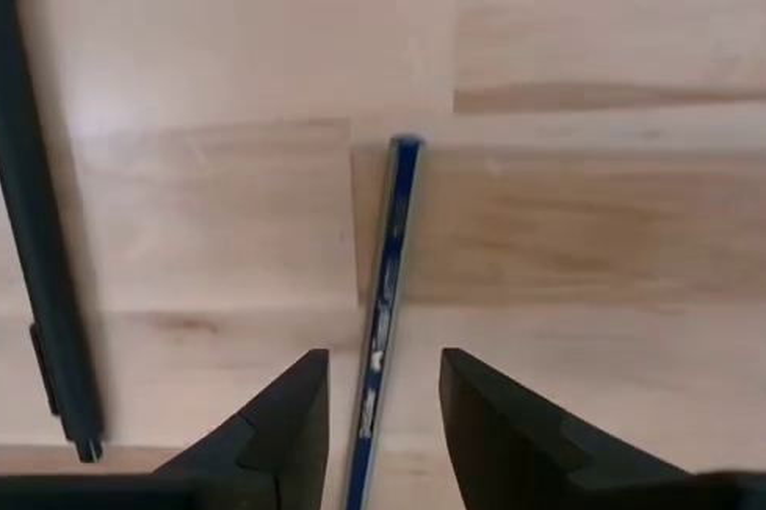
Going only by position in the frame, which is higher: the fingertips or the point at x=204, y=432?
The fingertips
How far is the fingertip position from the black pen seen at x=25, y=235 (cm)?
9.0 cm
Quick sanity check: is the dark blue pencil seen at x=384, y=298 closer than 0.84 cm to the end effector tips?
No
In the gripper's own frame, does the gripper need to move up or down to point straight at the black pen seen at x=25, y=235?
Up
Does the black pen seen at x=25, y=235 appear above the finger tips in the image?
Yes
